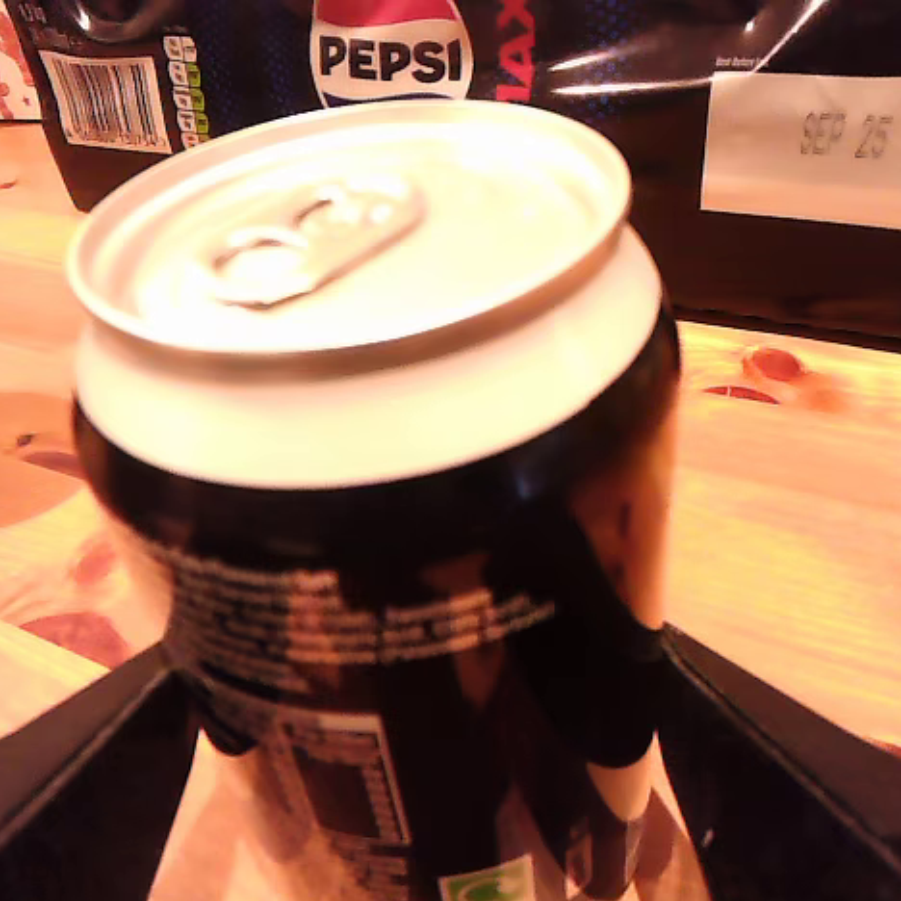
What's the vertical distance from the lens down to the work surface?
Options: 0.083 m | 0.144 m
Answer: 0.144 m
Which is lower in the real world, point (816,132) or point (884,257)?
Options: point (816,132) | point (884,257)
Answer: point (884,257)
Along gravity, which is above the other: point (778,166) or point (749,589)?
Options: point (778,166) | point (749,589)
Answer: point (778,166)
